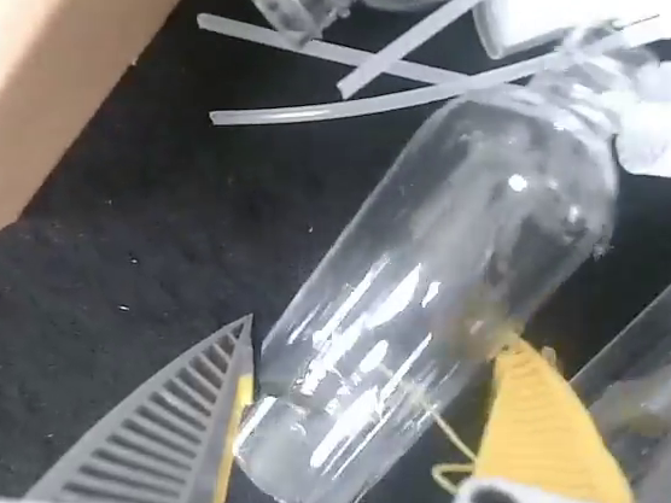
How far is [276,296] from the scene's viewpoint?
0.492ft

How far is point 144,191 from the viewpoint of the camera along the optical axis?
143mm

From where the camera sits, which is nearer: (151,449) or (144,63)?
(151,449)

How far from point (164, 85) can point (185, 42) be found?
1.1 cm

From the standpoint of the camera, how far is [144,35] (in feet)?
0.412

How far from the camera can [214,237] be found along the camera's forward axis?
0.477 feet

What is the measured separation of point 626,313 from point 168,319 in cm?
12.3

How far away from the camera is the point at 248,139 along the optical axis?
0.138 m

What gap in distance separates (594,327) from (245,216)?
97 mm

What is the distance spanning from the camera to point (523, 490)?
79 millimetres

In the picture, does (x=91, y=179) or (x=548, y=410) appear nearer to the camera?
(x=548, y=410)

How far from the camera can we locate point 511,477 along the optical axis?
8.4 centimetres

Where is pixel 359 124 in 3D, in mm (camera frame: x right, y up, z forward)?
(6, 31, 136)

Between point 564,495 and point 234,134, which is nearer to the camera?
point 564,495

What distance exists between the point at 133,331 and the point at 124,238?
0.090ft

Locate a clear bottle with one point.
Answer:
(441, 251)

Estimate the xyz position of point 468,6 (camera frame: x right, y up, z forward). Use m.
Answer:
(0.030, 0.055, 0.124)

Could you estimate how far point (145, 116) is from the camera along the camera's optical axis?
5.40 inches
